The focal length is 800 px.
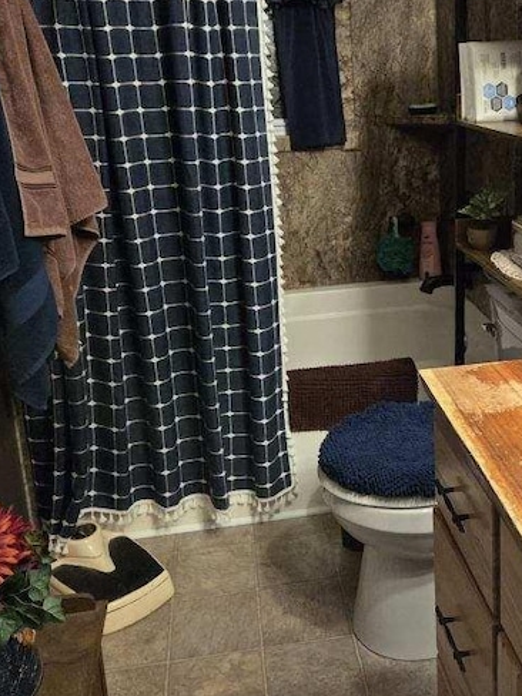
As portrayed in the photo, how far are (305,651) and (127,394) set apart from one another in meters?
0.85

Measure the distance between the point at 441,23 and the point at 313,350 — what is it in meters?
1.47

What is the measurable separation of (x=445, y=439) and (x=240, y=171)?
114cm

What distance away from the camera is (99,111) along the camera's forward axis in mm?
2111

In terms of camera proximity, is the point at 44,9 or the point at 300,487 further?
the point at 300,487

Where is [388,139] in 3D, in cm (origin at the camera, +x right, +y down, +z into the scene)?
(55, -90, 335)

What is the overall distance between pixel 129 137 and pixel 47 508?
3.72 feet

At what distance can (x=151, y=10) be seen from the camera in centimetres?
205

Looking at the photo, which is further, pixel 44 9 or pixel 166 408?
pixel 166 408

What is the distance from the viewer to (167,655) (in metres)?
2.11

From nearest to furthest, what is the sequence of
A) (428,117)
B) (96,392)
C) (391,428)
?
(391,428), (96,392), (428,117)

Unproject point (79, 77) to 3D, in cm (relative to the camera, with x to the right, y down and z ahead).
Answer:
(-47, -70, 207)

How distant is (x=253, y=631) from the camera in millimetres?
2153

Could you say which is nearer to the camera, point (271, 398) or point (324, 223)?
point (271, 398)

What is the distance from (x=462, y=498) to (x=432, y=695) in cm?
88

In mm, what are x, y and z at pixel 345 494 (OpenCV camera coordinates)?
(197, 332, 1867)

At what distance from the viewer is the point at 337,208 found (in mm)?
3426

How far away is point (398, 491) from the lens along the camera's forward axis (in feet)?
5.87

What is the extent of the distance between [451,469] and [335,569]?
1.16m

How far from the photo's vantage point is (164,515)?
2.52m

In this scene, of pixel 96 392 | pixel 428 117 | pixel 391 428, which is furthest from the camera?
pixel 428 117

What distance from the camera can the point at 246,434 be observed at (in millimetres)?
2469

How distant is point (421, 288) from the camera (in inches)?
127
